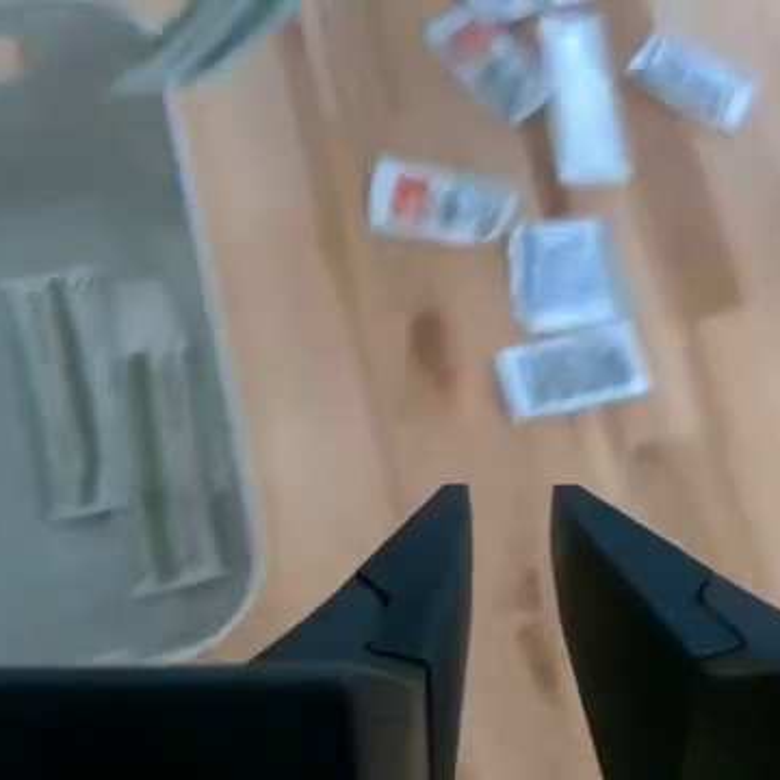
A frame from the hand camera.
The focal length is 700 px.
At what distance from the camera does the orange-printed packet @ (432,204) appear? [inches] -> 12 in
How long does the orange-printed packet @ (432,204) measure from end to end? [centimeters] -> 6 cm
